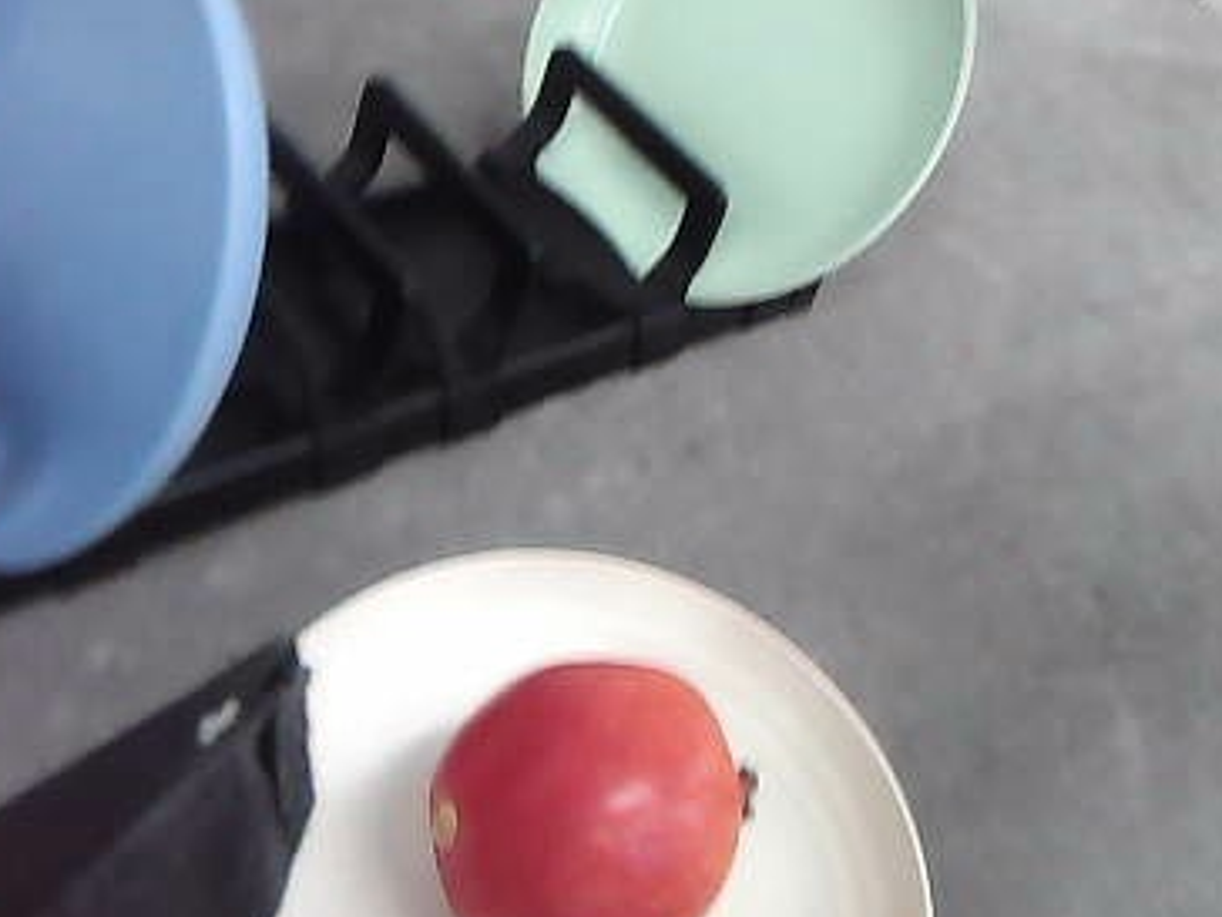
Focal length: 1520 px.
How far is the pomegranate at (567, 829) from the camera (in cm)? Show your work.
True span: about 7.9 cm
Edges: (454, 905), (719, 728)
Apparent span = sqrt((719 - 454)^2 + (905 - 728)^2) = 319 px
Depth = focal length * true span / apparent span = 1520 * 7.9 / 319 = 37.6 cm
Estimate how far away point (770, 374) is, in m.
0.632
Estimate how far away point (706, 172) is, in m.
0.586
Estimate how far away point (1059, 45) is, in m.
0.959
